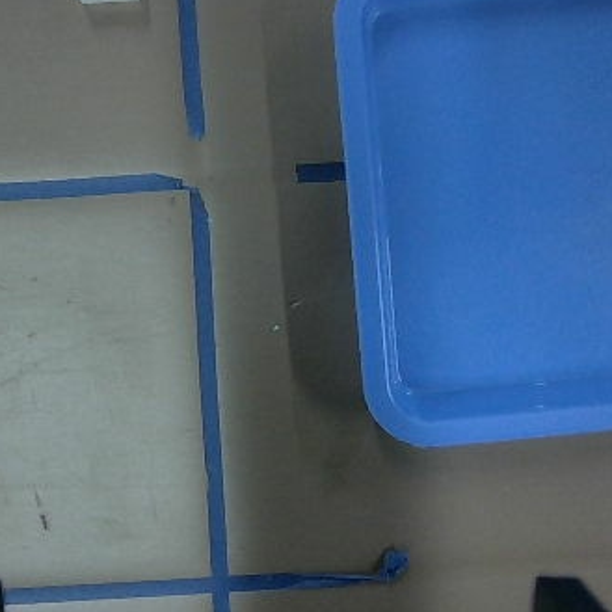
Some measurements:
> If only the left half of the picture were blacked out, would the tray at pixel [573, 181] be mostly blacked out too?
no
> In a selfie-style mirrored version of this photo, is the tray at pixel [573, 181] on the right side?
no
